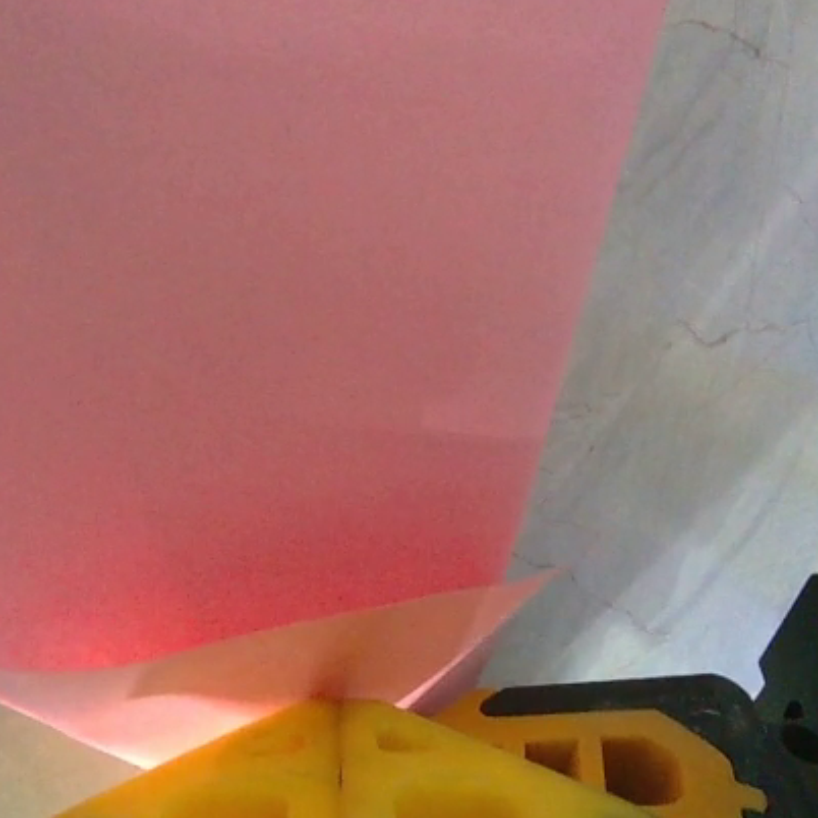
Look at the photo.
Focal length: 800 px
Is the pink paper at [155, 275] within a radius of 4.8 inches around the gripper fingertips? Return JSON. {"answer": true}
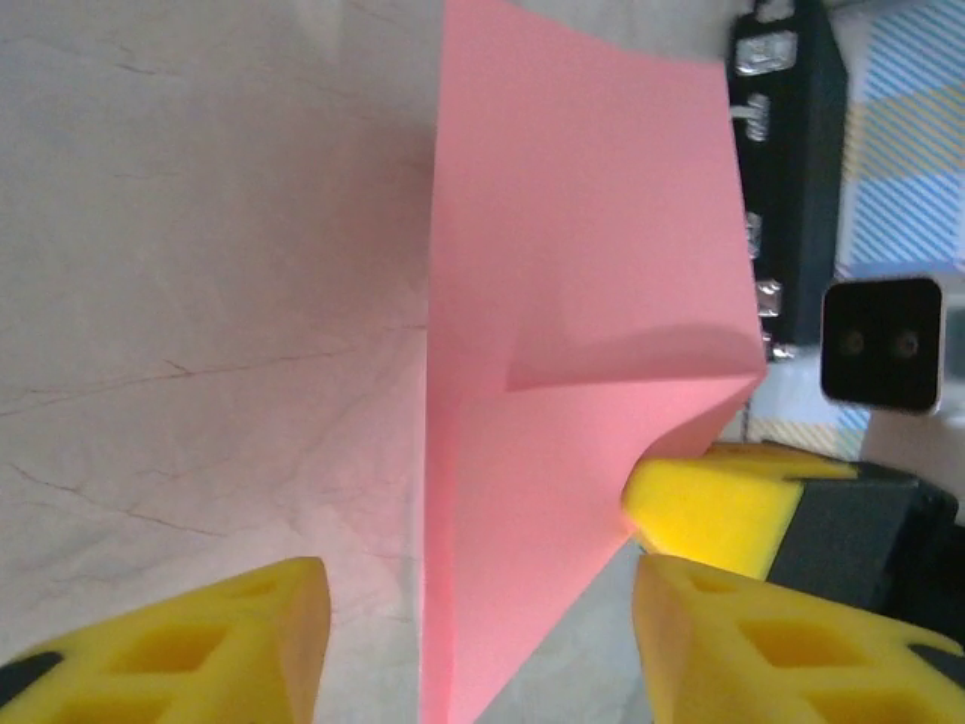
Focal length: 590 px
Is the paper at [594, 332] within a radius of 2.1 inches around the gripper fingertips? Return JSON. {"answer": false}
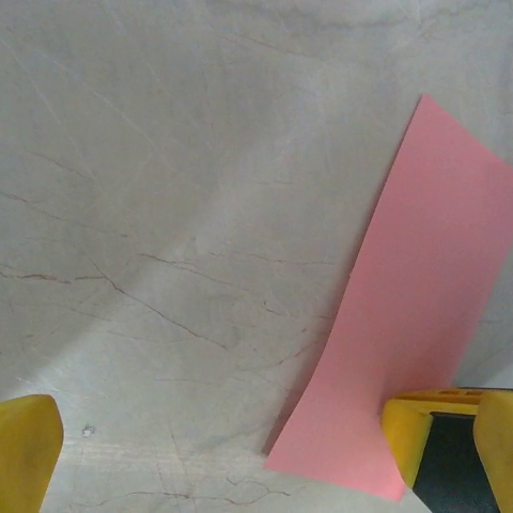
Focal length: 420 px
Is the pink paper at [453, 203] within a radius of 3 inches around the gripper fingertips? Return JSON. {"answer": false}
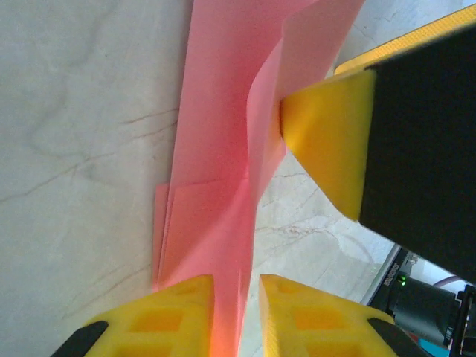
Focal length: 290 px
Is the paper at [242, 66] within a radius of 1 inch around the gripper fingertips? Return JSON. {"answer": false}
